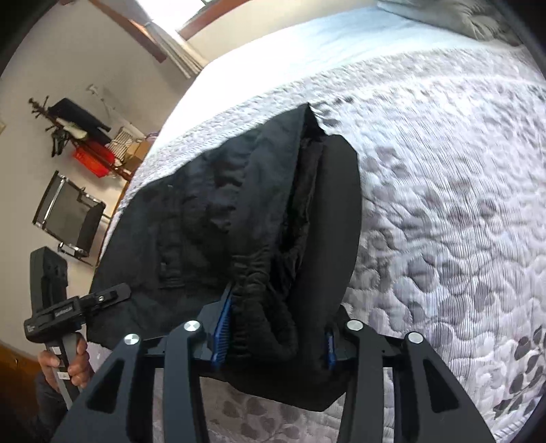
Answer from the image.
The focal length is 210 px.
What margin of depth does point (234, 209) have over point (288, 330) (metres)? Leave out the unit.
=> 0.034
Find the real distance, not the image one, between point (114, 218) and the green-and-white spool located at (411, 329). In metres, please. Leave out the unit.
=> Not in the image
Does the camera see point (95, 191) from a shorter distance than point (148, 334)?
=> No
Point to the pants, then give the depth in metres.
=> (239, 211), 0.124 m
